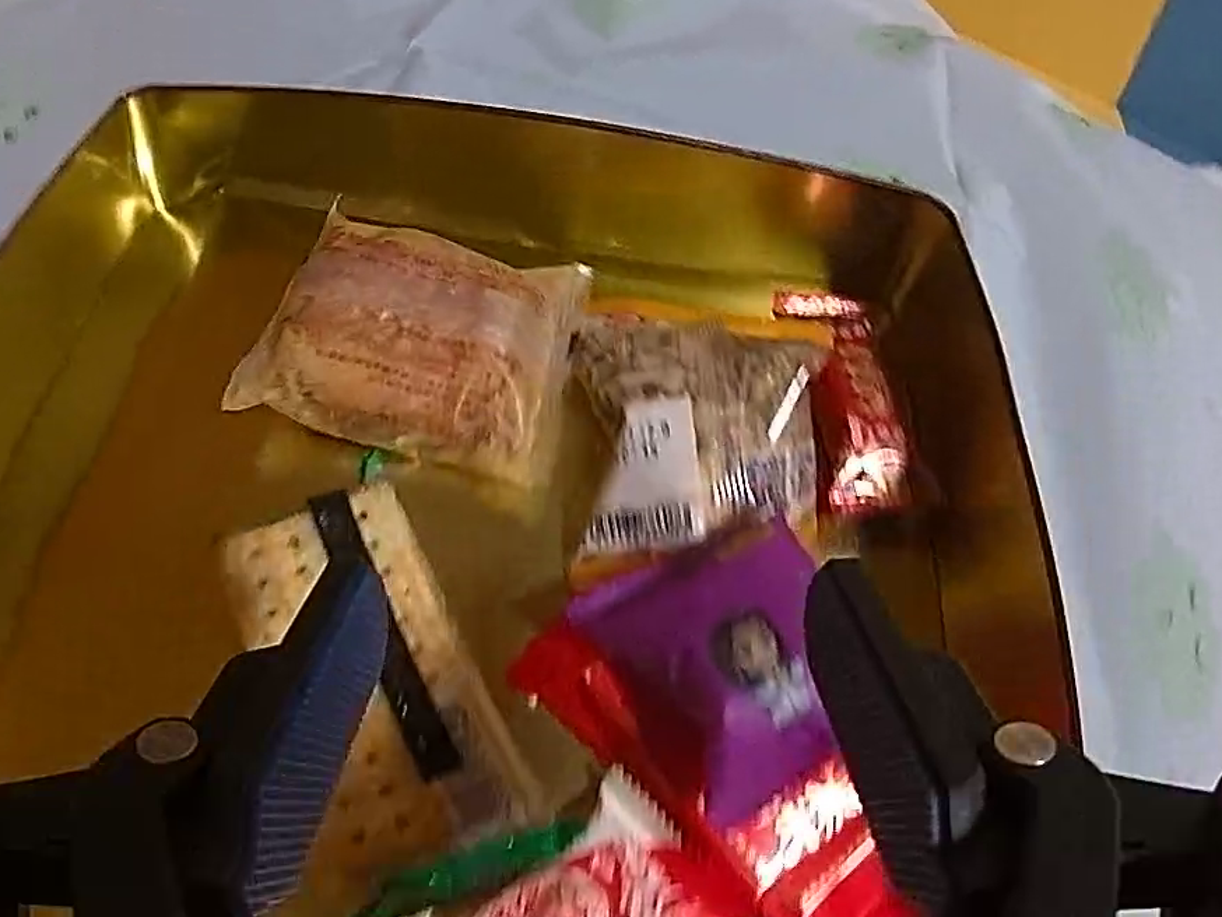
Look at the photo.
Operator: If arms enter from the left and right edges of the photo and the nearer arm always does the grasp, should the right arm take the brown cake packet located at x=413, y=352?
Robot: no
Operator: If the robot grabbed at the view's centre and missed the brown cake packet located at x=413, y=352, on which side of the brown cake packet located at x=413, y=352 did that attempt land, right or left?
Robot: right
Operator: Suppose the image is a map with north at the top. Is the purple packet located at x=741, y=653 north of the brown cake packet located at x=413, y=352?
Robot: no
